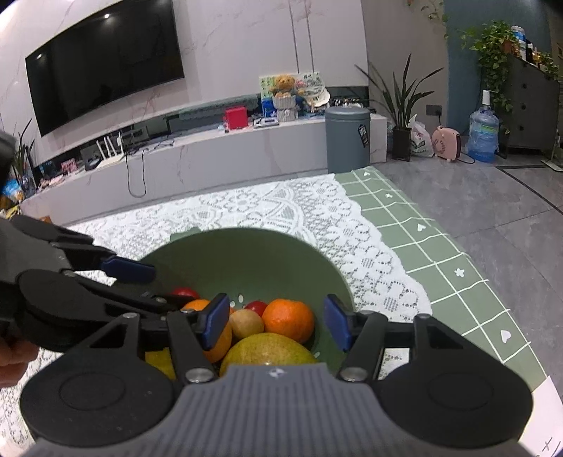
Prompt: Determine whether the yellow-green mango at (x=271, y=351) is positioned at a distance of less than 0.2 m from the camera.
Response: Yes

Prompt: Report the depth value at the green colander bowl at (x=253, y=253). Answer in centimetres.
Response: Maybe 24.5 cm.

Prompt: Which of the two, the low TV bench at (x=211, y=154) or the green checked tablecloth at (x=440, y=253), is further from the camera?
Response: The low TV bench is farther.

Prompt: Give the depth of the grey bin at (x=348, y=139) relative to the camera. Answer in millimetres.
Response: 1262 mm from the camera.

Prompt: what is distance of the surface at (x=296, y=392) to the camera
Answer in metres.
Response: About 0.052 m from the camera.

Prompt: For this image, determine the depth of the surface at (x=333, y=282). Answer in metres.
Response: Its depth is about 0.186 m.

